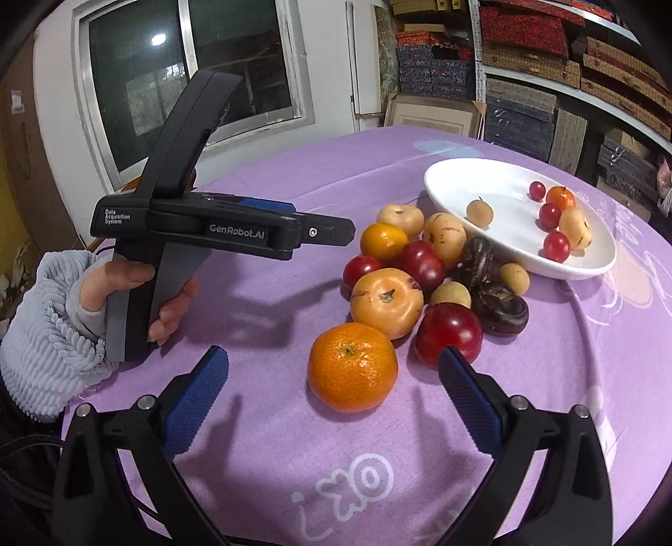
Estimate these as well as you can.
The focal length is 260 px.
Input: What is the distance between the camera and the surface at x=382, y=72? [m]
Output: approx. 1.275 m
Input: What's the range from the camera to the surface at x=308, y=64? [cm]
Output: approx. 107.0 cm
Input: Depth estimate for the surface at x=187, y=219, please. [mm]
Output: approx. 110 mm
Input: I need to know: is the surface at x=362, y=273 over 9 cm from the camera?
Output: yes
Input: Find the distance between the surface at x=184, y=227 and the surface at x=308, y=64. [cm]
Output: approx. 150.3 cm
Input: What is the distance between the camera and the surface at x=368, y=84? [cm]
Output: approx. 129.4 cm
